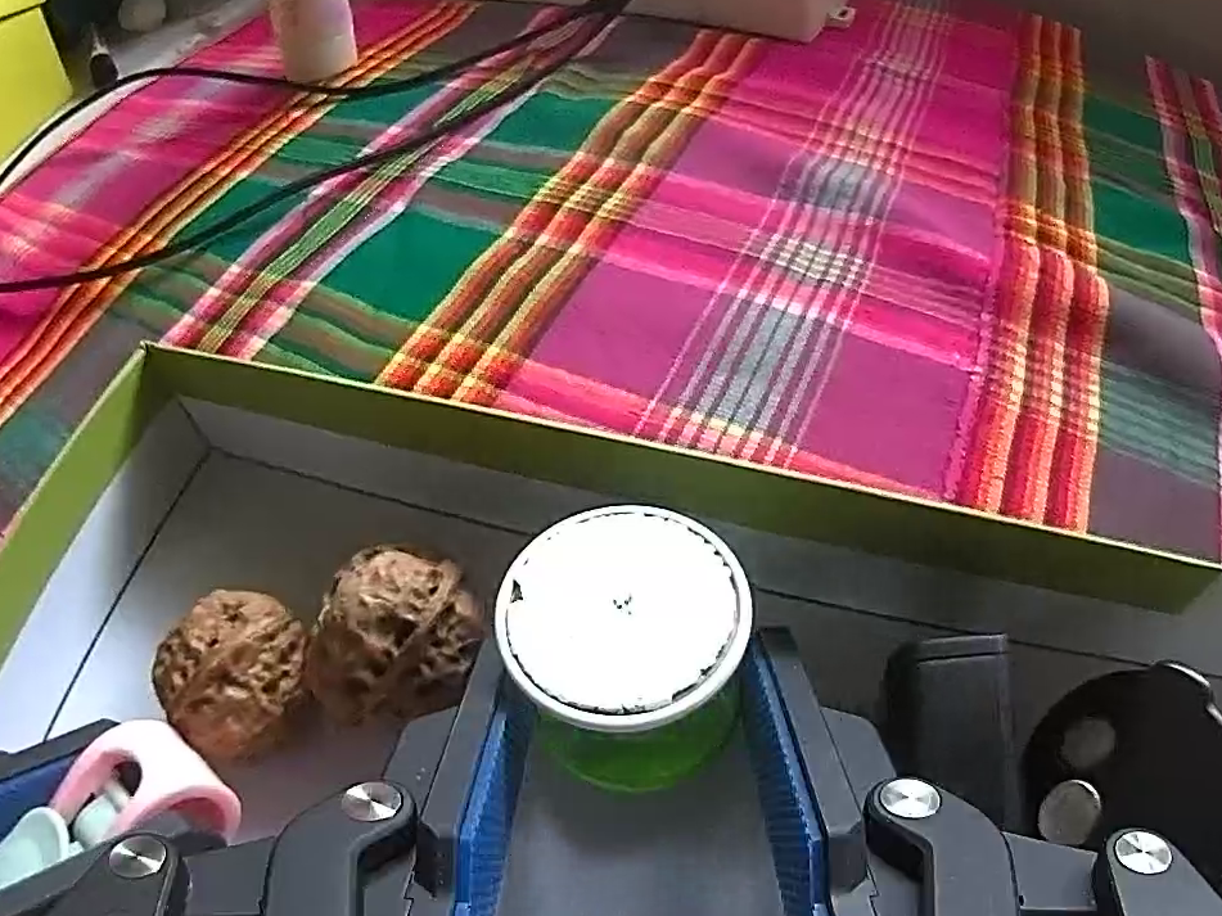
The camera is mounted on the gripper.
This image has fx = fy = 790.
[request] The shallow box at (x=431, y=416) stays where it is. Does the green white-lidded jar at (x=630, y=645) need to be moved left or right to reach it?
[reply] left
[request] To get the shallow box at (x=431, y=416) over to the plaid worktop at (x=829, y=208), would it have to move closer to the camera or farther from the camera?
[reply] farther
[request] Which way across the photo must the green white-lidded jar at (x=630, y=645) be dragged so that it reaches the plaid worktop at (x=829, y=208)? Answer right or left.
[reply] right
